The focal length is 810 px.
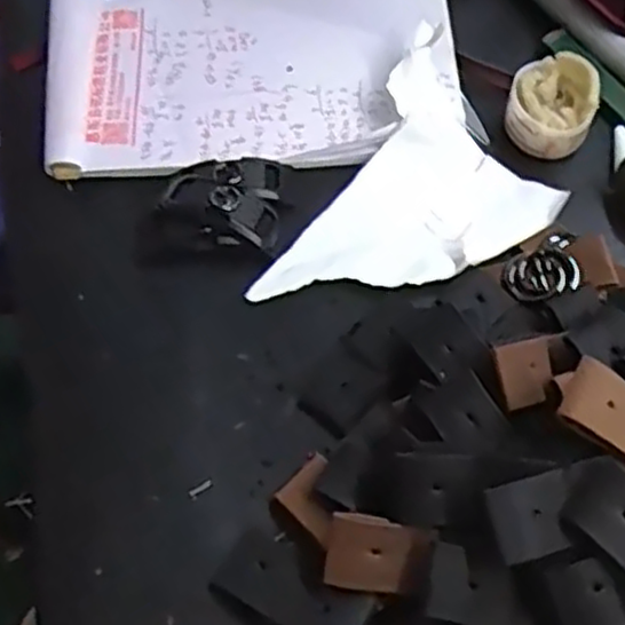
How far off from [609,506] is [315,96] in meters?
0.262

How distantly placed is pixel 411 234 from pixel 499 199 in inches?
2.00

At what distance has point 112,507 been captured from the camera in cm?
34.2

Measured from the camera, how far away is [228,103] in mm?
432

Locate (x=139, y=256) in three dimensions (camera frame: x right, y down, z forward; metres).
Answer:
(-0.084, -0.028, 0.402)

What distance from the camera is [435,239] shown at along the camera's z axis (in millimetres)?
384

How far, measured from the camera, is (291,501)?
0.334 m

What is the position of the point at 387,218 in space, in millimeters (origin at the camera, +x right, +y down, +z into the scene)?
(37, -46, 391)

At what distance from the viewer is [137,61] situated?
1.479 feet

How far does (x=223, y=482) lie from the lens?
0.346m

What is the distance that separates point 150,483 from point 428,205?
0.594 ft

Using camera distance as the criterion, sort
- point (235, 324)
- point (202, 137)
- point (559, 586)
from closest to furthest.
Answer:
1. point (559, 586)
2. point (235, 324)
3. point (202, 137)

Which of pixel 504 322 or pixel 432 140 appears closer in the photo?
pixel 504 322

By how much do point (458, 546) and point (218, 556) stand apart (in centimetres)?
9.9

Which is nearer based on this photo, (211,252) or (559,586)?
(559,586)

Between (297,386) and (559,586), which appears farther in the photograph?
(297,386)

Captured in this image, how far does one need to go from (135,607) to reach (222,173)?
19.6 centimetres

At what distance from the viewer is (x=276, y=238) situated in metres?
0.390

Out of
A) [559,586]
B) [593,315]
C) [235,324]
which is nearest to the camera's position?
[559,586]

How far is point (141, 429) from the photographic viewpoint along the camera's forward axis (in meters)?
0.357

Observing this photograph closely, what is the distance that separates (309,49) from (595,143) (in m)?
0.165

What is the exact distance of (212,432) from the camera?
1.167 feet

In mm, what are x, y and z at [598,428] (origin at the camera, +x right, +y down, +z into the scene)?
(99, 40, 277)
